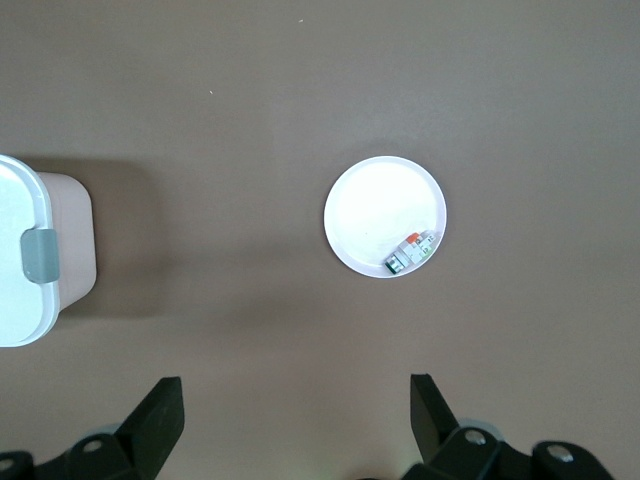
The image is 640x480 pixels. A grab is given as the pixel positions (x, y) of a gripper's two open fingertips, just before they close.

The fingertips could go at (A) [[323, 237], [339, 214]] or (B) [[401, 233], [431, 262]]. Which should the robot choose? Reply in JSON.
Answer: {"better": "B", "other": "slips"}

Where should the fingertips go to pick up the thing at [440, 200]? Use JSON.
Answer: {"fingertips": [[407, 180], [420, 159]]}

